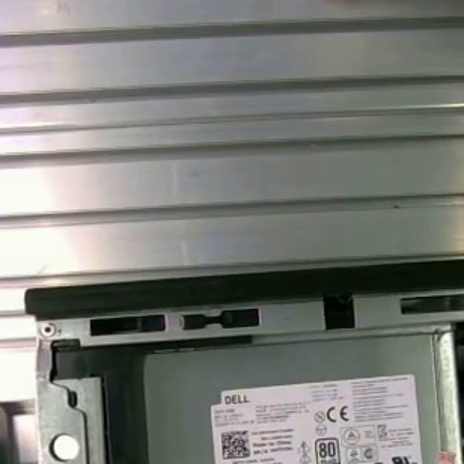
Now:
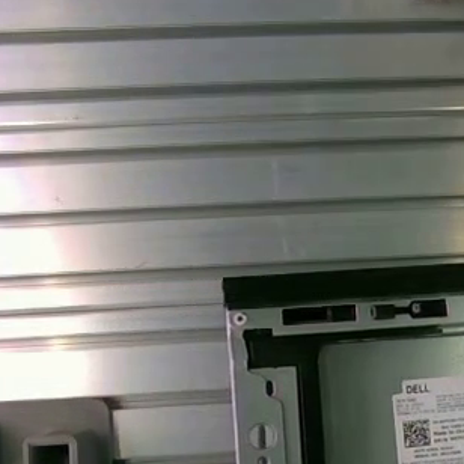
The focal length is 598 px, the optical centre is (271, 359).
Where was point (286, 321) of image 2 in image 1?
[94, 332]
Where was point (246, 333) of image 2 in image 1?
[54, 344]
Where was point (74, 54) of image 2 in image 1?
out of view
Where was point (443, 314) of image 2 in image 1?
[255, 323]
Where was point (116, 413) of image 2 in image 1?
[17, 418]
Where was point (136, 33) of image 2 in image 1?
[37, 39]
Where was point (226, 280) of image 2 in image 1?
[30, 291]
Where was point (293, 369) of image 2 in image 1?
[97, 380]
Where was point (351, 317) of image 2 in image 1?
[161, 327]
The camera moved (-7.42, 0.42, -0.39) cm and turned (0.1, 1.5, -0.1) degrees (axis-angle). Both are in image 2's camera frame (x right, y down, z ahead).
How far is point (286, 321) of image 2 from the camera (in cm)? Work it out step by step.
In image 1: (94, 332)
Lens distortion: small
Without the rotation = (94, 332) rotated by (-0.1, -1.5, 0.1) degrees = (77, 333)
Shift in x = 77 - 286 = -209 px
Pixels from centre = 77 - 271 = -194 px
Depth = (focal length * move right - pixels from centre * move ahead) / shift = (598 * (-7.42) - (-194) * (-0.39)) / (-209) = (-4437.16 - 75.66) / (-209) = -4512.82 / (-209) = 21.6 cm
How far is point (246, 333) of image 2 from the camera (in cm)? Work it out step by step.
In image 1: (54, 344)
Lens distortion: small
Without the rotation = (54, 344) rotated by (-0.1, -1.5, 0.1) degrees = (36, 345)
Shift in x = 36 - 246 = -210 px
Pixels from centre = 36 - 271 = -235 px
Depth = (focal length * move right - pixels from centre * move ahead) / shift = (598 * (-7.42) - (-235) * (-0.39)) / (-210) = (-4437.16 - 91.65) / (-210) = -4528.81 / (-210) = 21.6 cm
